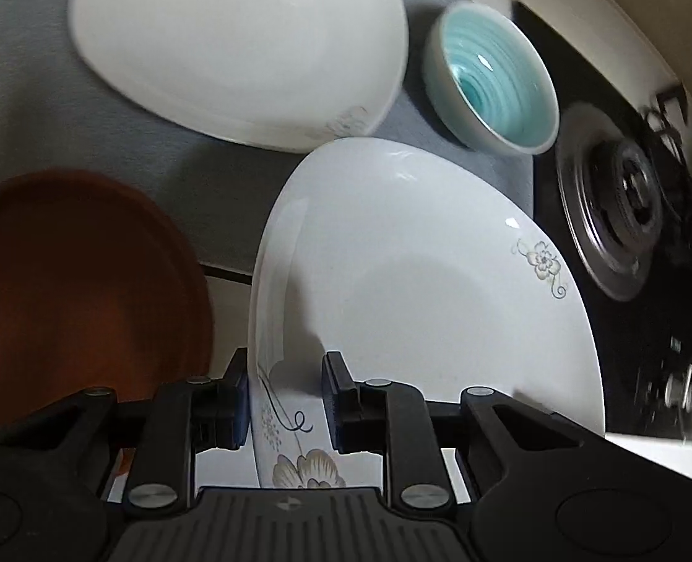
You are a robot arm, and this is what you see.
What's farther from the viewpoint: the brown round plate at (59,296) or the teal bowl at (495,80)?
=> The teal bowl is the more distant one.
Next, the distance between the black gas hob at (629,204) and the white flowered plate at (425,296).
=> About 31.2 cm, straight-line.
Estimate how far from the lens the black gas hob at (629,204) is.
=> That's 38.2 cm.
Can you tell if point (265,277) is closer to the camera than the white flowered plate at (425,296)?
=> Yes.
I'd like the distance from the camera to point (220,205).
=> 23.2 cm.
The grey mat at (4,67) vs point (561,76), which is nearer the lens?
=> The grey mat at (4,67), it seems.
